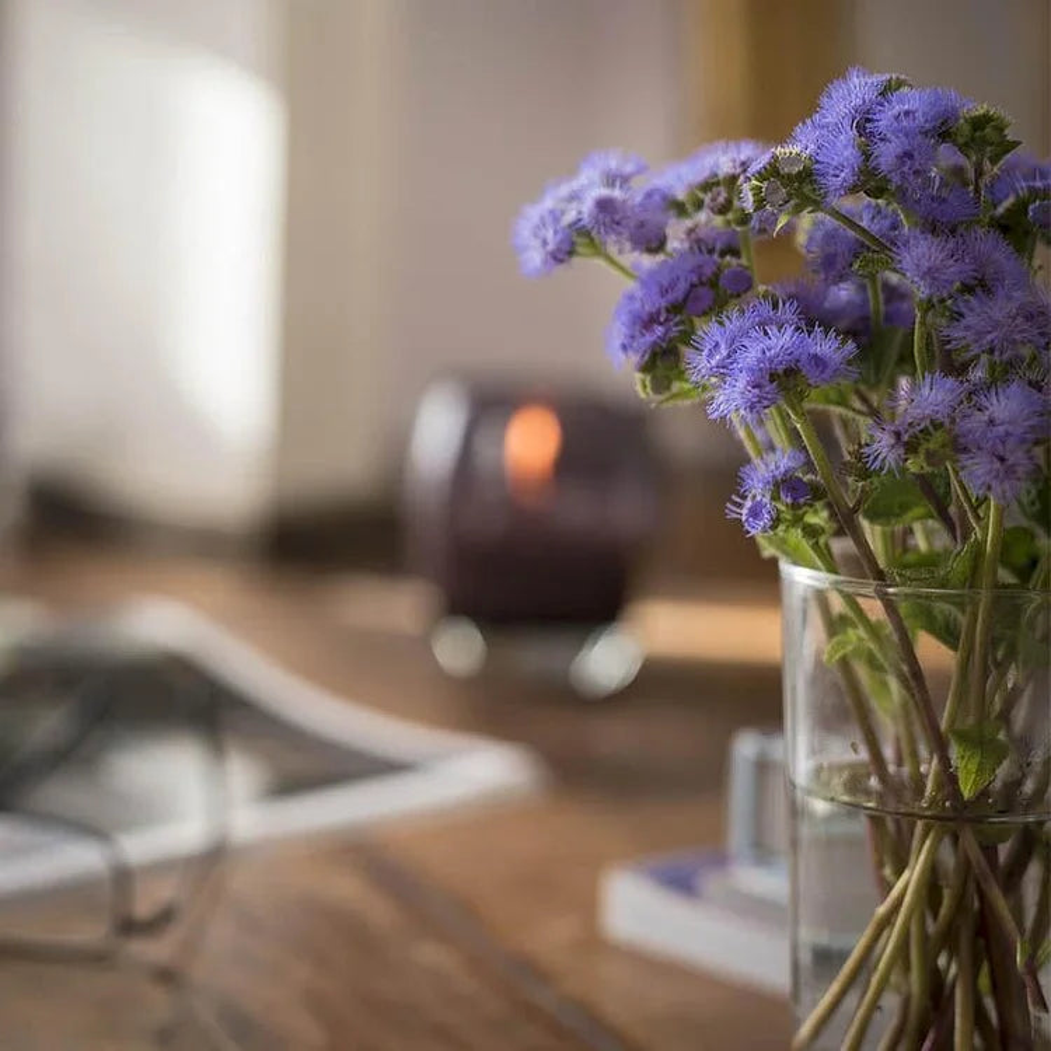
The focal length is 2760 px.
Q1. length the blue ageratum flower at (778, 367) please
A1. 44 mm

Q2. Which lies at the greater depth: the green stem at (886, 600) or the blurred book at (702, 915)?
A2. the blurred book

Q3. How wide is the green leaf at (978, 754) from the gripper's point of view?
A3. 16 mm

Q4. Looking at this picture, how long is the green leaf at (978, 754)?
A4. 25 mm

